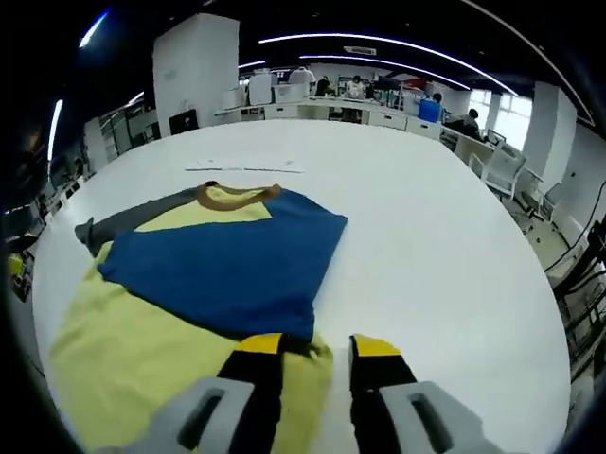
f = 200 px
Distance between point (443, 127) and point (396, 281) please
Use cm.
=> About 228.8 cm apart.
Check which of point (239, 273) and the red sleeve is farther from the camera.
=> I'd need a view that shows the red sleeve, and this one doesn't.
